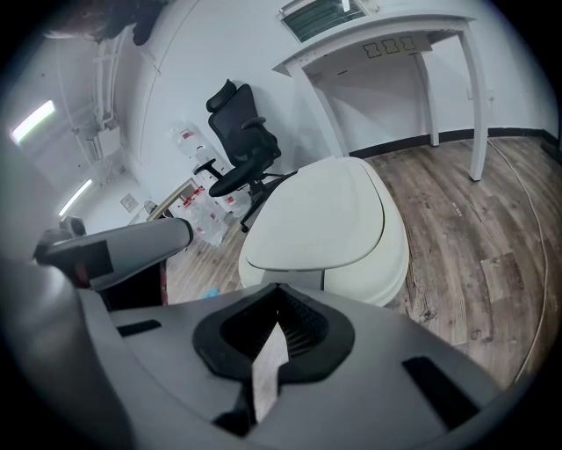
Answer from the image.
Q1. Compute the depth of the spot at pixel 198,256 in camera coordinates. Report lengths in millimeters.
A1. about 1323mm

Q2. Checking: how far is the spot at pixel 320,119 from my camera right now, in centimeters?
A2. about 44.0cm

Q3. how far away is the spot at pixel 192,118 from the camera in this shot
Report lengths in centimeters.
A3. about 111.1cm

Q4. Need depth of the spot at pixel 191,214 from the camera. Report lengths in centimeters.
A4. about 110.4cm

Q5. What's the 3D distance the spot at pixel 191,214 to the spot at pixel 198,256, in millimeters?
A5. about 516mm

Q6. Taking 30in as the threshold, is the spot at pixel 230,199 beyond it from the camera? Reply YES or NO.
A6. YES

